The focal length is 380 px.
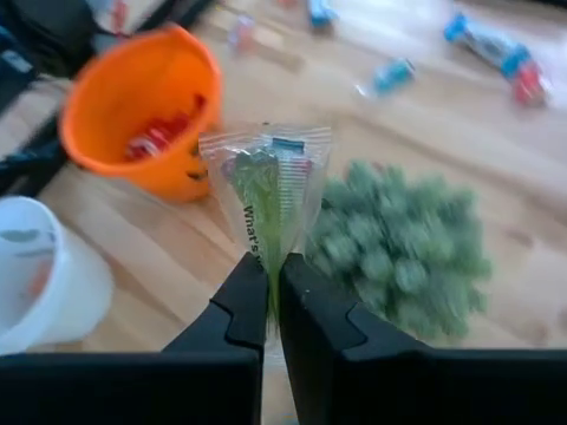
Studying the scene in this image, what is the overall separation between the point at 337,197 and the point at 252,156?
0.699 ft

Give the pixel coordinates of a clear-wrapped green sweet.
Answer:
(267,188)

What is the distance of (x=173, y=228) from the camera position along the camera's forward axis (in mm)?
444

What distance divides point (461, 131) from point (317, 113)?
0.520ft

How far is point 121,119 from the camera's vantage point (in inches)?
16.81

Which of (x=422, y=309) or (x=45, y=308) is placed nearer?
(x=422, y=309)

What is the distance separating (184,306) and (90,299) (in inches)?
3.84

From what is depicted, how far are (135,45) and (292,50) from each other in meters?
0.217

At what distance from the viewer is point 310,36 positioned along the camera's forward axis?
526 millimetres

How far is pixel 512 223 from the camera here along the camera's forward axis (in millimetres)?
384

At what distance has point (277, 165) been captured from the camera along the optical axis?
96mm

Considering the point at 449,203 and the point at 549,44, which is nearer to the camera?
the point at 449,203

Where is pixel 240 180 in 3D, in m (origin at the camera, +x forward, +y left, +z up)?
(0.096, 0.011, 0.008)

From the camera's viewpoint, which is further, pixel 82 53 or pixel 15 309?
pixel 82 53

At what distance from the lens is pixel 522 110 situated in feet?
1.405

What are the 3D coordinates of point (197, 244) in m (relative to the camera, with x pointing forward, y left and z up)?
(0.430, 0.098, -0.037)

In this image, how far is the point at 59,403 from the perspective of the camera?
3.4 cm

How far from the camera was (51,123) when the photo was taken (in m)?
0.530
